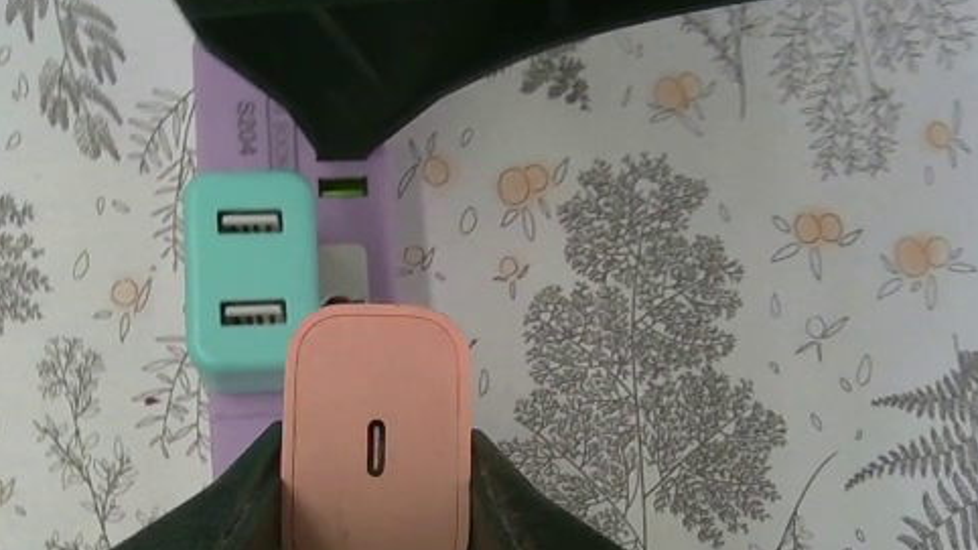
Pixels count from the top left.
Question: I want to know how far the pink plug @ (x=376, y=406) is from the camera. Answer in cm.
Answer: 11.3 centimetres

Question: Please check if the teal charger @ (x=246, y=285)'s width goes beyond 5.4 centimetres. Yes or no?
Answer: No

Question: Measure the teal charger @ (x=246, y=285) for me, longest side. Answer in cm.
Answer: 4.4 centimetres

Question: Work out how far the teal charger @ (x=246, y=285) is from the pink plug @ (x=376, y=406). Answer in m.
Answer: 0.051 metres

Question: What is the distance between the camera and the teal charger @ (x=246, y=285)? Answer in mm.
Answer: 153 millimetres

